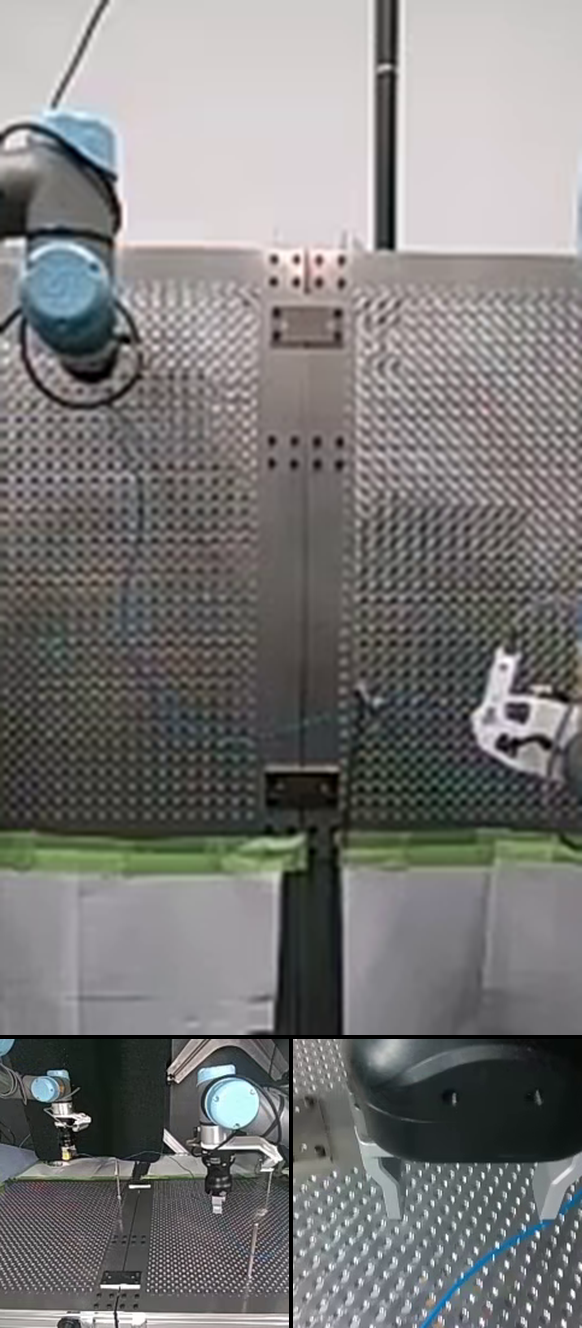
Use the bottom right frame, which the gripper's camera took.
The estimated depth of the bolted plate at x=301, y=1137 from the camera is 40 cm.
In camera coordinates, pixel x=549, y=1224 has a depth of 35 cm.
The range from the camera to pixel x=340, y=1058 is 50 cm.
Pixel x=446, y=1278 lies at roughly 31 cm from the camera.
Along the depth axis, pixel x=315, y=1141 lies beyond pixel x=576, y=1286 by 8 cm.
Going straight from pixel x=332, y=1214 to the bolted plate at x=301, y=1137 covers 10 cm.
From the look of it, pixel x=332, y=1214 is 35 cm from the camera.
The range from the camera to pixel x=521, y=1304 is 30 cm.
